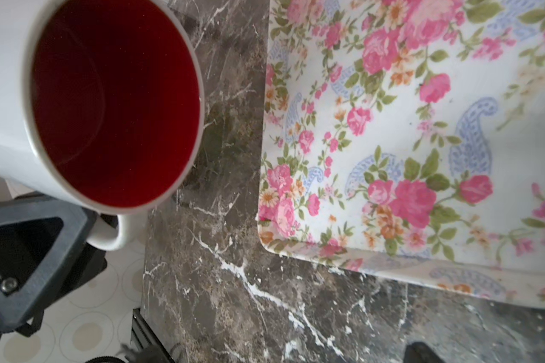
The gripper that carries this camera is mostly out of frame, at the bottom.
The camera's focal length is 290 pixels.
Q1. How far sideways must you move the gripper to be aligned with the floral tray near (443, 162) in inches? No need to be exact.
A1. right 3

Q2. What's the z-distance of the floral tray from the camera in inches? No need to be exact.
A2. 6

